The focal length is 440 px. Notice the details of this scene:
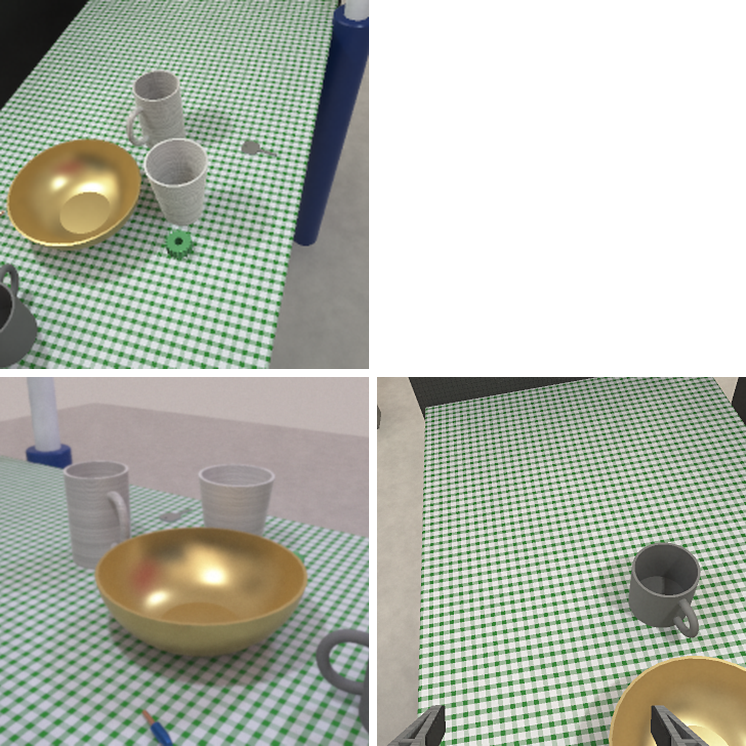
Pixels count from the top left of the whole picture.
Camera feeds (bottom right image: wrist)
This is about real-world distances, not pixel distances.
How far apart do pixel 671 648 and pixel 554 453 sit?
39.9 cm

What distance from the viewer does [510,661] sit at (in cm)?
54.9

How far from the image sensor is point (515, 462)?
2.499 ft

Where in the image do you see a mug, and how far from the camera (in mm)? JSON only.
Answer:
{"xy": [665, 578], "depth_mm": 600}

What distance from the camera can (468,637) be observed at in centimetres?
57.2

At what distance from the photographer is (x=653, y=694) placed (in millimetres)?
486

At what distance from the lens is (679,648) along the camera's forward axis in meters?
0.546

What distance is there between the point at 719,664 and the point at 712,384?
597mm

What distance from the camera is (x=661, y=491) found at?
27.50 inches

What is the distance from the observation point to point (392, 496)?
1909 millimetres

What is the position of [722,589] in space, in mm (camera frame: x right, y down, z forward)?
(214, 37, 589)

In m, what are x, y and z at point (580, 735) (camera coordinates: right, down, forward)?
(0.021, 0.196, 0.493)

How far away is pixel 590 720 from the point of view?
0.502 metres
